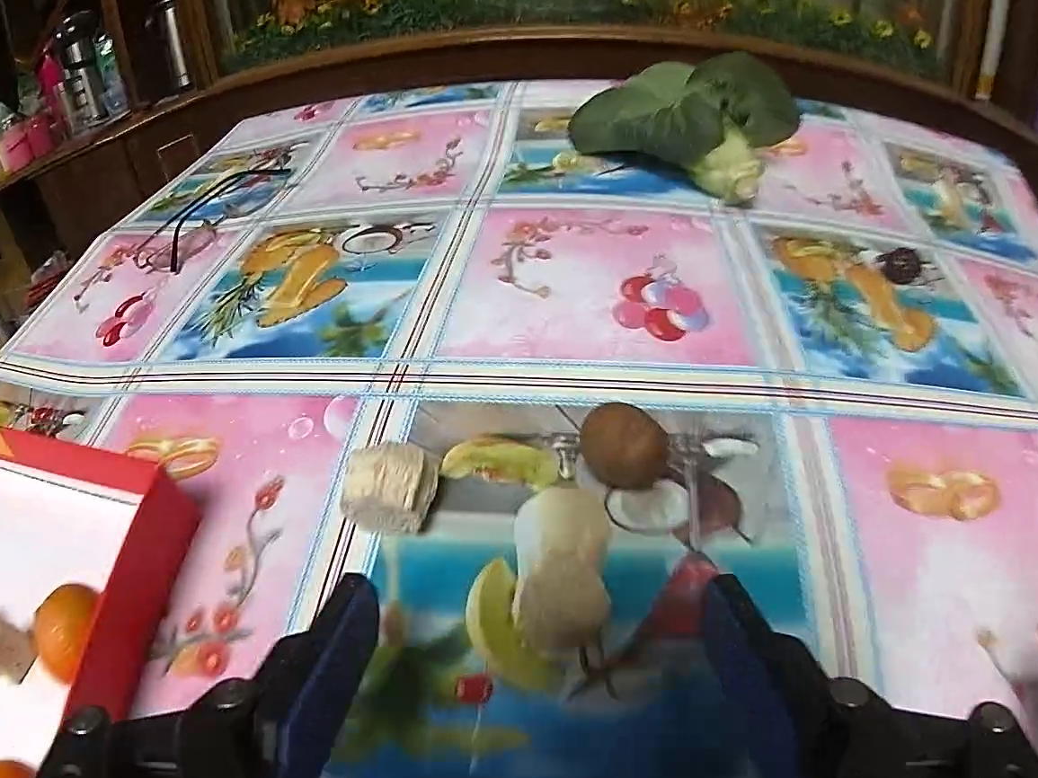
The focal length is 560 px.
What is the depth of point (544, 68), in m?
0.927
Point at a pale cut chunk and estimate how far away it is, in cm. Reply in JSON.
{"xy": [561, 573], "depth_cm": 14.3}
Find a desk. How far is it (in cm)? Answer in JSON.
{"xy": [592, 296], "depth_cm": 22.9}
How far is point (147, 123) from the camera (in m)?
0.906
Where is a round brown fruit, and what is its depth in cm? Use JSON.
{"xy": [624, 446], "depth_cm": 15.1}
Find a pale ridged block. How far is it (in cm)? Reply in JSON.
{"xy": [390, 490], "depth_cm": 14.4}
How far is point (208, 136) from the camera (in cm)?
102.0
